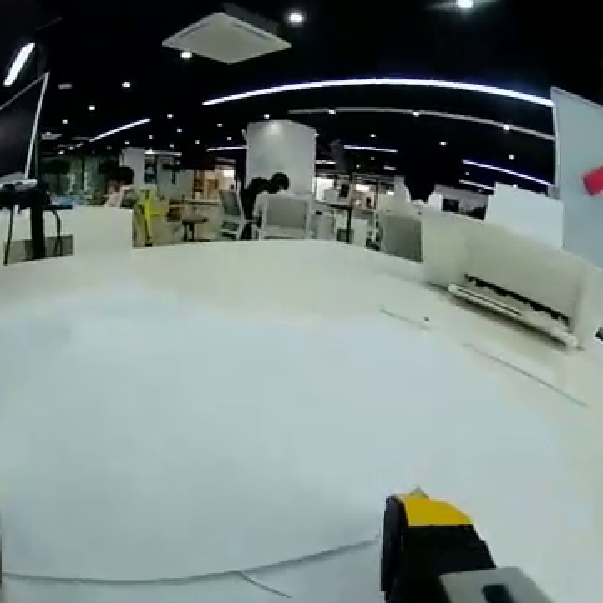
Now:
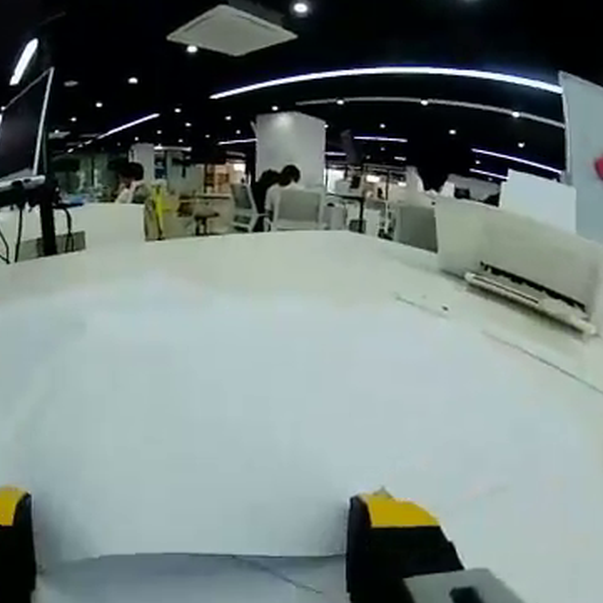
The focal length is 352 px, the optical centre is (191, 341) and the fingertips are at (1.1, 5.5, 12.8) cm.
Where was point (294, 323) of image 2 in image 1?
[278, 335]
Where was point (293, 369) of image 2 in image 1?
[275, 381]
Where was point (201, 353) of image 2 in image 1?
[187, 362]
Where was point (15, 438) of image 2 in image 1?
[2, 442]
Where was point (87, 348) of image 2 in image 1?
[76, 354]
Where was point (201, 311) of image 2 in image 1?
[188, 321]
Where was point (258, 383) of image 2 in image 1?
[241, 393]
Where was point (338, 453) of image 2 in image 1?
[325, 464]
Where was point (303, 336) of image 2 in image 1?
[285, 348]
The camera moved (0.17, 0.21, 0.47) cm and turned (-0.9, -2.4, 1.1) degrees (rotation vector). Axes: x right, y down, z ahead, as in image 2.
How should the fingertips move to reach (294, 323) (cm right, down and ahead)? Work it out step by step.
Match in image 1: (278, 335)
Lens distortion: small
Without the rotation = (278, 335) rotated by (0.9, 2.4, -1.1) degrees = (294, 328)
Parallax in y = 328 - 323 = 5 px, too small to triangulate
Depth by eye ≈ 27.9 cm
Right of the camera ≈ 8.5 cm
Down from the camera ≈ -1.5 cm
From the fingertips = (right, down, depth) - fingertips = (8.5, -1.5, 27.9) - (1.1, 5.5, 12.8) = (7.4, -7.0, 15.1) cm
Between the fingers? no
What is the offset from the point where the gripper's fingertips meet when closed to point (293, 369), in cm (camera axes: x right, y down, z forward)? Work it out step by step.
Match in image 1: (275, 381)
Lens distortion: small
Without the rotation = (275, 381) rotated by (0.9, 2.4, -1.1) degrees = (291, 374)
Parallax in y = 374 - 369 = 5 px, too small to triangulate
Depth by eye ≈ 21.1 cm
Right of the camera ≈ 6.3 cm
Down from the camera ≈ 1.8 cm
From the fingertips = (right, down, depth) - fingertips = (6.3, 1.8, 21.1) - (1.1, 5.5, 12.8) = (5.2, -3.7, 8.3) cm
Between the fingers? no
